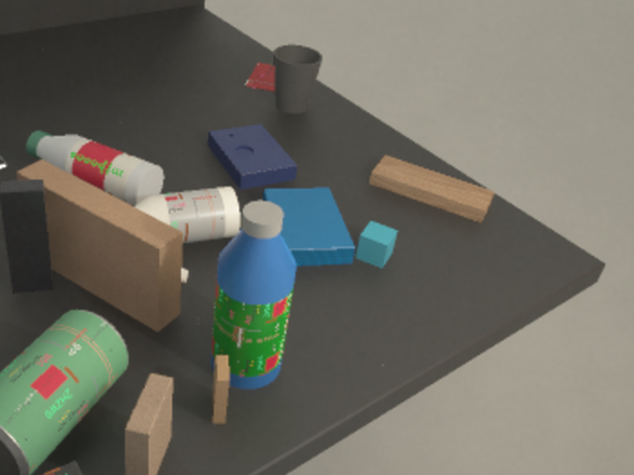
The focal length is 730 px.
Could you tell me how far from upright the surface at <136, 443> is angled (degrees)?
0
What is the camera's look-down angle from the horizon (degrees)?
37
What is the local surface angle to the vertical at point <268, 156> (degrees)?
90
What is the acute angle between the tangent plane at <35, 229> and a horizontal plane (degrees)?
90
